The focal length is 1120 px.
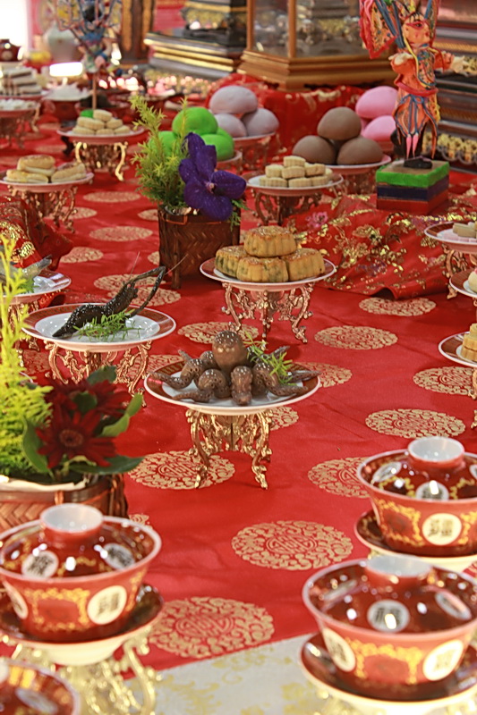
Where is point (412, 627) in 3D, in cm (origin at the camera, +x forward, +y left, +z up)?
(147, -23, -36)

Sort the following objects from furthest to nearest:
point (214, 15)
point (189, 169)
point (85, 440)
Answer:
point (214, 15)
point (189, 169)
point (85, 440)

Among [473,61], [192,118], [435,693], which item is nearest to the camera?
[435,693]

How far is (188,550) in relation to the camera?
7.89 ft

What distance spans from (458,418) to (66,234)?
2.77m

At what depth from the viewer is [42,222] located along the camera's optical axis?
14.6ft

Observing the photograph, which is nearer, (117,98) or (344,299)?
(344,299)

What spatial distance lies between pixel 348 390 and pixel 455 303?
1083 millimetres

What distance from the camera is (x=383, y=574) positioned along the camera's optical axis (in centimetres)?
151

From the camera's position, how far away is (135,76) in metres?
8.36

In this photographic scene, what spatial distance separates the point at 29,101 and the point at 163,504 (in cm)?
561

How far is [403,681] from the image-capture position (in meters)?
1.45

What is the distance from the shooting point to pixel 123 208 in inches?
232

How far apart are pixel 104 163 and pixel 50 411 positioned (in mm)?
4996

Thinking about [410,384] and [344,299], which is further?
[344,299]

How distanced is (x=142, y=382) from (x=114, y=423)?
1.52 metres

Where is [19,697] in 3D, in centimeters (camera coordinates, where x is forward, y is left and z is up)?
(137, 27, -42)

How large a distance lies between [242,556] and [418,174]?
8.17ft

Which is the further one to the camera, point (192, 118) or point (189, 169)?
point (192, 118)

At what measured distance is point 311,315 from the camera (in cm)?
382

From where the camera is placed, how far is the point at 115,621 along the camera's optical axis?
158 centimetres

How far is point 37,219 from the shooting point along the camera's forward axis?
14.3 feet

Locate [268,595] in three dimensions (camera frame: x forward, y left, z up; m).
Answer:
(2.24, -0.06, -0.48)
